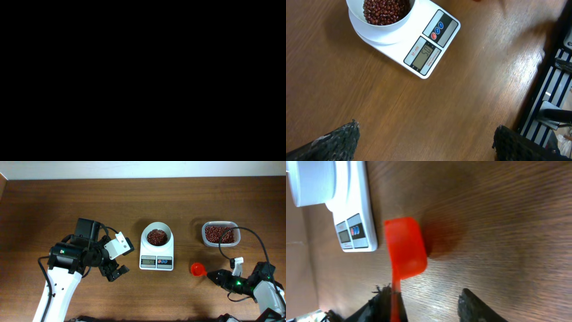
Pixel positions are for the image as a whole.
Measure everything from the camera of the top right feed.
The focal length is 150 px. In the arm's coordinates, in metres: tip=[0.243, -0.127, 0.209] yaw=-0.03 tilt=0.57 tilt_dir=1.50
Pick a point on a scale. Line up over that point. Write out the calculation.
Scale: pixel (429, 44)
Going straight down, the gripper lands at: (425, 108)
Error right in the picture ≈ 0.005 m
Error up in the picture ≈ 0.135 m
Picture right, in the arm's axes = (cos(yaw), sin(yaw)) = (cos(-0.03), sin(-0.03)) = (1.000, -0.030)
Picture up, in the arm's axes = (-sin(yaw), cos(yaw)) = (0.030, 1.000)
Move = error right × picture right + error up × picture up = 0.005 × (1.000, -0.030) + 0.135 × (0.030, 1.000) = (0.009, 0.135) m
Target = tip + move = (0.243, -0.127) + (0.009, 0.135) = (0.252, 0.008) m
Distance to move = √(0.009² + 0.135²) = 0.135 m
Lined up before the move (within 0.02 m)? 0.135 ≥ 0.02, so no
